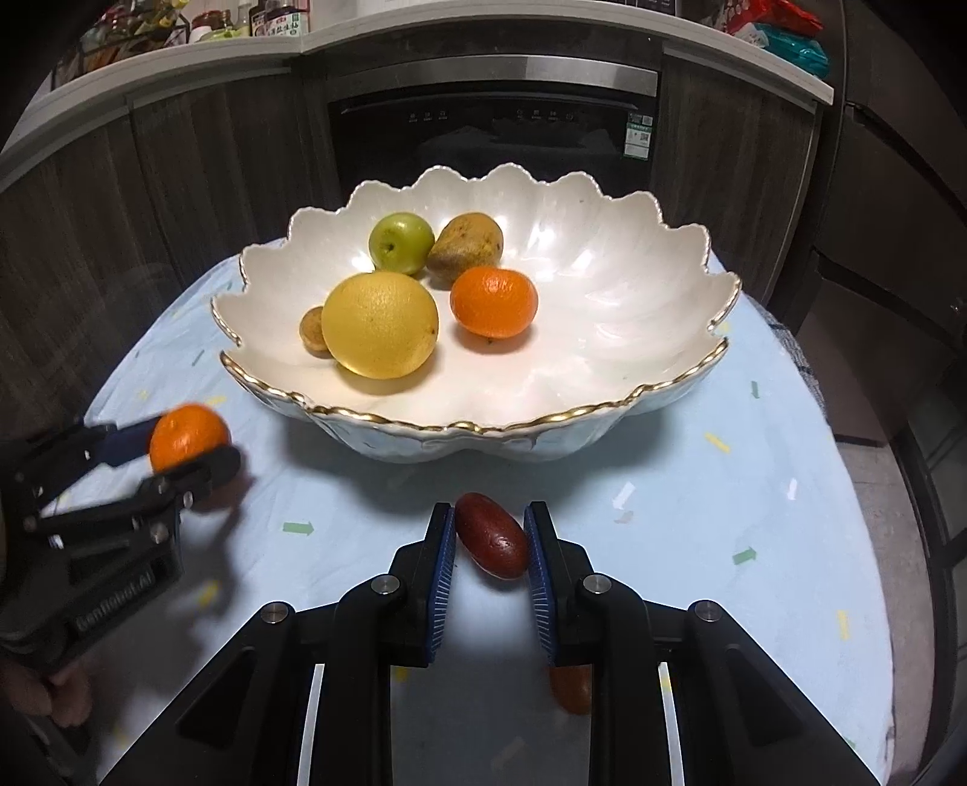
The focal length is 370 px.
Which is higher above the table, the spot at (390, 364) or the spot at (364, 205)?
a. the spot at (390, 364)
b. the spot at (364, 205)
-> b
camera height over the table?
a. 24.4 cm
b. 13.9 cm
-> b
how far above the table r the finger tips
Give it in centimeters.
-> 1.6 cm
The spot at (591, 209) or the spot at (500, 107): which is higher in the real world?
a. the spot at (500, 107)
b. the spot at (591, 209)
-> a
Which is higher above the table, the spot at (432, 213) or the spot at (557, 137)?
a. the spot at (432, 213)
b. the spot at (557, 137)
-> b
